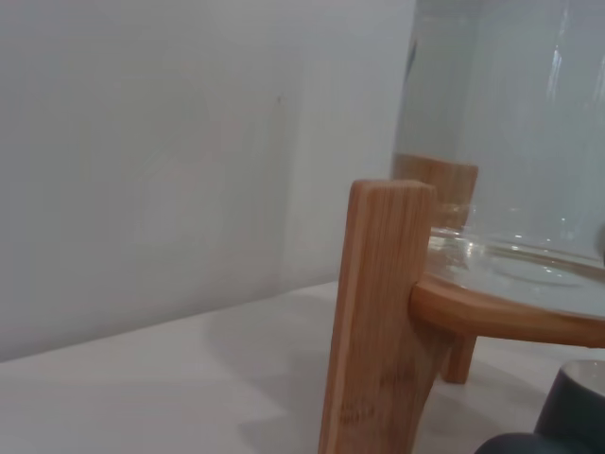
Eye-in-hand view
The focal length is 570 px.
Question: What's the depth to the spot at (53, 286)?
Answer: Roughly 379 mm.

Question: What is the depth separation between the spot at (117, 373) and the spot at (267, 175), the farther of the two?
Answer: 120 mm more distance.

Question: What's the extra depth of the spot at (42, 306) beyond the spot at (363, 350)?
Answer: The spot at (42, 306) is farther by 125 mm.

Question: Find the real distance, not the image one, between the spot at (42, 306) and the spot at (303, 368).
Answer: I'd say 180 mm.

